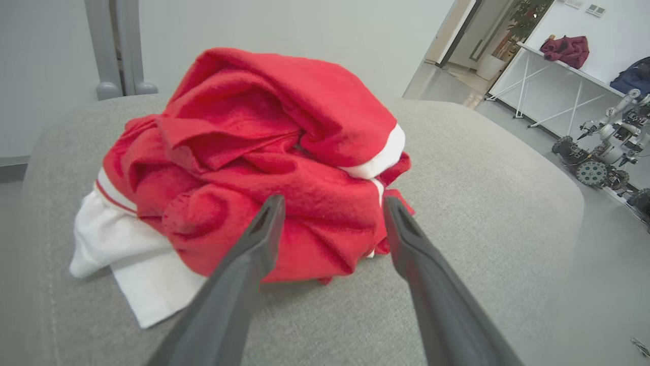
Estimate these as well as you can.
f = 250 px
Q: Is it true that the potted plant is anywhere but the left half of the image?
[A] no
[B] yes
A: [B]
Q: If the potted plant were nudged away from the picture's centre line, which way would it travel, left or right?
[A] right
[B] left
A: [A]
